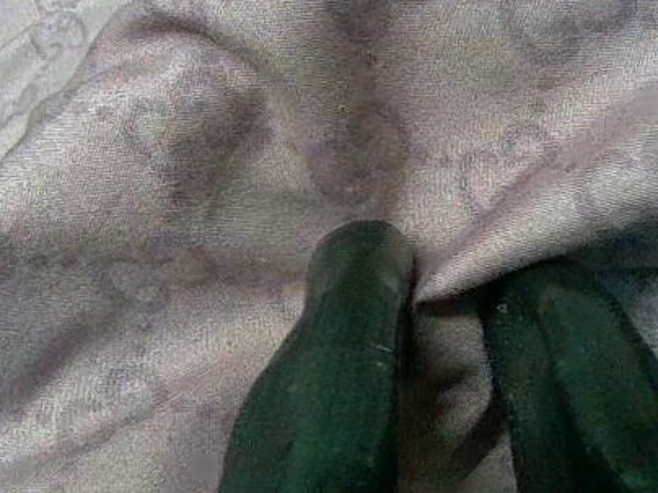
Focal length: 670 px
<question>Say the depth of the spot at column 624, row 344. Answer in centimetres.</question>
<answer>6.5 centimetres</answer>
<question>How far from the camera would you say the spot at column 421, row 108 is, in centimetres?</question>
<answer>9.6 centimetres</answer>
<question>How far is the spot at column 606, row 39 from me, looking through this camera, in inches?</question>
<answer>3.3 inches</answer>
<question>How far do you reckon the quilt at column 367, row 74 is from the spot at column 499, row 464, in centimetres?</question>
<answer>5.9 centimetres</answer>
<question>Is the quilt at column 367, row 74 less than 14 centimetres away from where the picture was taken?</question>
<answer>yes</answer>
